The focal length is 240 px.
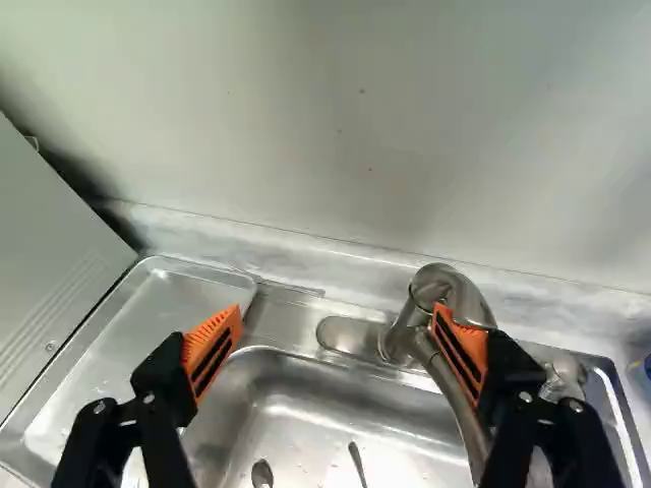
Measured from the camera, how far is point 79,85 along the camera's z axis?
0.269 meters

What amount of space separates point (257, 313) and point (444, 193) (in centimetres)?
33.0

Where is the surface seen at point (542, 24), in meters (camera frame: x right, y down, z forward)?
(0.142, -0.157, 0.157)

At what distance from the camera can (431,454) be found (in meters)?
0.442

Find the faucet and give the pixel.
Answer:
(447, 288)

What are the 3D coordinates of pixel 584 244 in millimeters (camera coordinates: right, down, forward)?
(295, -12, 281)

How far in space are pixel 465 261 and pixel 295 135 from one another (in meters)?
0.283

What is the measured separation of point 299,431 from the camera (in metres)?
0.469

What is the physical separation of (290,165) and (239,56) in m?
0.109

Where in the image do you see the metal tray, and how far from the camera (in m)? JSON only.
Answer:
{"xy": [128, 346], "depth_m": 0.371}

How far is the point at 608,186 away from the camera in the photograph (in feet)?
0.740

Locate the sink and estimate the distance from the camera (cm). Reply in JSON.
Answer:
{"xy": [306, 380], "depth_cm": 43.5}

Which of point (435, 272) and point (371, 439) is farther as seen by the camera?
point (371, 439)

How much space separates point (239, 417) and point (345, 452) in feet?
0.685

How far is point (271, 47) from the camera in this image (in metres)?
0.204

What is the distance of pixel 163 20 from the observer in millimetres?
204

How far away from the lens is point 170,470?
8.0cm

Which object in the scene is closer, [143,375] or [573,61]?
[143,375]

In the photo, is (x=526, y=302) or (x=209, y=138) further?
(x=526, y=302)

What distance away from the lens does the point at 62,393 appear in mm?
327
